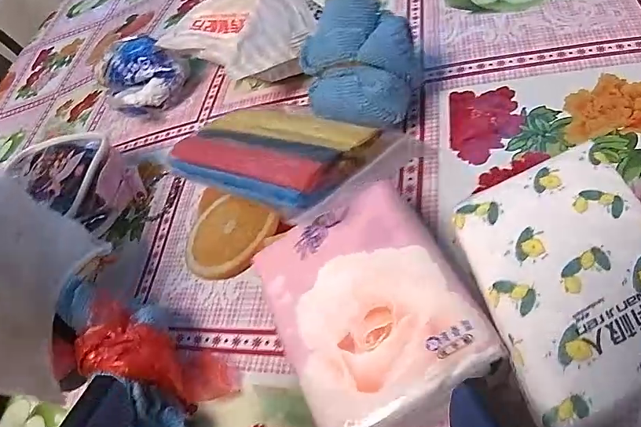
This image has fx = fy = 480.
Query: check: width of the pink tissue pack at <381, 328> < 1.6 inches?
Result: nope
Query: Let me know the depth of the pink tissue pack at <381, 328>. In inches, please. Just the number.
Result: 5.1
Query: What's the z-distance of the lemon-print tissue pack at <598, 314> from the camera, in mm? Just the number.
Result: 99
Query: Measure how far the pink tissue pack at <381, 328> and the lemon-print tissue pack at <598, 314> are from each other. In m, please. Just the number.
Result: 0.059
